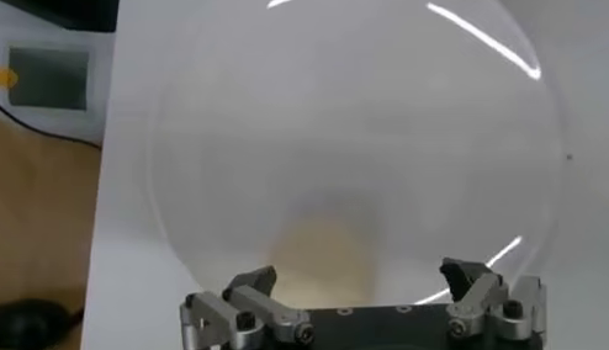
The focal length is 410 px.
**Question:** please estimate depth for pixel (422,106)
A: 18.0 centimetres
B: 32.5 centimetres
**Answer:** B

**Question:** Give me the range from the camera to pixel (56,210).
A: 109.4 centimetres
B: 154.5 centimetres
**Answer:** A

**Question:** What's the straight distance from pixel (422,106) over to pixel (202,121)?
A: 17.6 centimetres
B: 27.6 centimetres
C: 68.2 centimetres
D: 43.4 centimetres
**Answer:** A

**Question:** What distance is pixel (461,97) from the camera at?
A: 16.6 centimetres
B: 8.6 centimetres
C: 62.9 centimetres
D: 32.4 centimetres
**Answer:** D

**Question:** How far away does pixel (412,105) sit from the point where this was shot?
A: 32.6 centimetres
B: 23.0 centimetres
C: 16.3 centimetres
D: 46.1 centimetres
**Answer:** A

